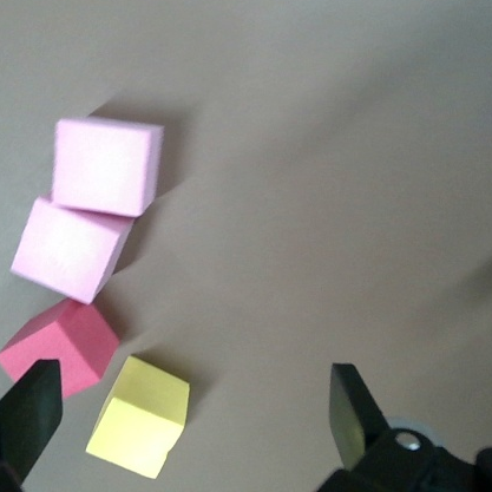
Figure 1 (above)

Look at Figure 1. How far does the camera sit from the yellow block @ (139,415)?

I'd say 14.2 inches.

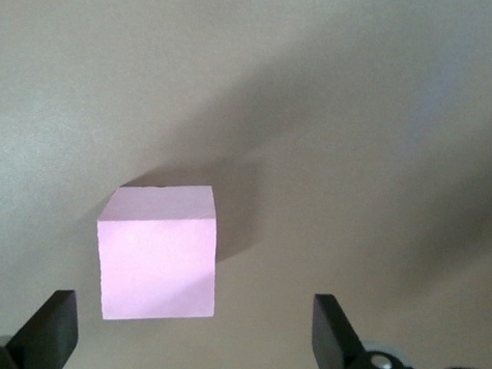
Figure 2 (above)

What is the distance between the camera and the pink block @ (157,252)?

8.5 inches, roughly.

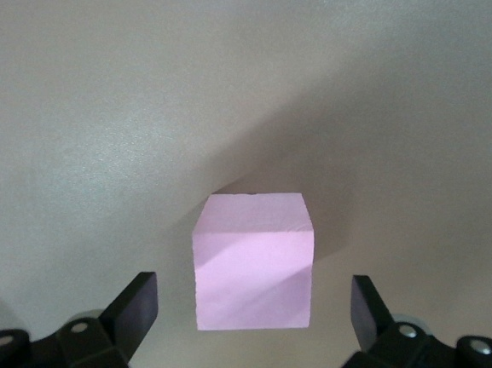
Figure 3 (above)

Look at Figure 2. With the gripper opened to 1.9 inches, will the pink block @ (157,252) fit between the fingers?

no

